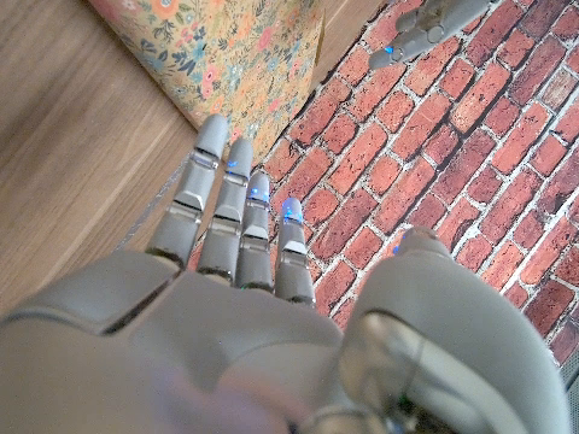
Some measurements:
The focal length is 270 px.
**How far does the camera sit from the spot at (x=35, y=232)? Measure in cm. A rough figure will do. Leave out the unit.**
24

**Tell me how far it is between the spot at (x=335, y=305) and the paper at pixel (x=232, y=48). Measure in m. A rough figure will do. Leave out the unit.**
0.51

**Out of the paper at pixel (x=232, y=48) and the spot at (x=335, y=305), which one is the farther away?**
spot at (x=335, y=305)

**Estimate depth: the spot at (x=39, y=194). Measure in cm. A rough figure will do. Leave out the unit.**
22

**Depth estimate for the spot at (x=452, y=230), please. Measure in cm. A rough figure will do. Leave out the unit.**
63

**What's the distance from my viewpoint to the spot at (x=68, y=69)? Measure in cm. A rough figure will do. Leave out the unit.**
18

